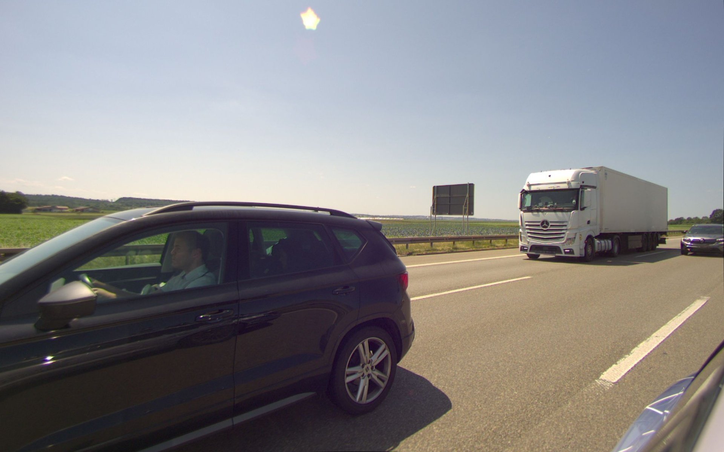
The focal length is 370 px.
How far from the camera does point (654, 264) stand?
14.0m

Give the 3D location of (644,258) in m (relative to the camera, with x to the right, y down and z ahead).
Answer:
(12.31, 1.54, 16.07)

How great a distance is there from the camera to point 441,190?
26161 mm

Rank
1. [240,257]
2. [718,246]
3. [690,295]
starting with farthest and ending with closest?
[718,246] > [690,295] > [240,257]

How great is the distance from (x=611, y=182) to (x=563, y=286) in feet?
36.2

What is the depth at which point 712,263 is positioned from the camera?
1463cm

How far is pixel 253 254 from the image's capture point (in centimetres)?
244

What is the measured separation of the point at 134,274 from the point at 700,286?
11.8 meters

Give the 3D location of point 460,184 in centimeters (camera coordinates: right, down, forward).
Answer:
(687, -239, 2482)

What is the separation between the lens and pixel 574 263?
1434 centimetres

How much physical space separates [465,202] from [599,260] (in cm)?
1010

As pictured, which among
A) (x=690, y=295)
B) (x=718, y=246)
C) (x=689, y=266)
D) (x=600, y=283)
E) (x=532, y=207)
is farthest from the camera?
(x=718, y=246)

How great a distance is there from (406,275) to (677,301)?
19.0 feet

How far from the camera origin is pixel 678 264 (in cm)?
1396

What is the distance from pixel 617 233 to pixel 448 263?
32.5ft

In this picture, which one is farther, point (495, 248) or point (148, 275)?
point (495, 248)

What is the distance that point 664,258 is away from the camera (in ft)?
53.0

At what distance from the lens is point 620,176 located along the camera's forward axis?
1778 centimetres

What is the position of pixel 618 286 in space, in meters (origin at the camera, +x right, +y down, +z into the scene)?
(6.23, 1.48, 8.93)

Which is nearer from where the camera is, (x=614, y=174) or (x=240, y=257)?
(x=240, y=257)

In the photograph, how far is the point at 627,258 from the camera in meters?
16.5

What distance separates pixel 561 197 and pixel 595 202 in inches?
94.2

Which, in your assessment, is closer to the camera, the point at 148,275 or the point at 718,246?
the point at 148,275
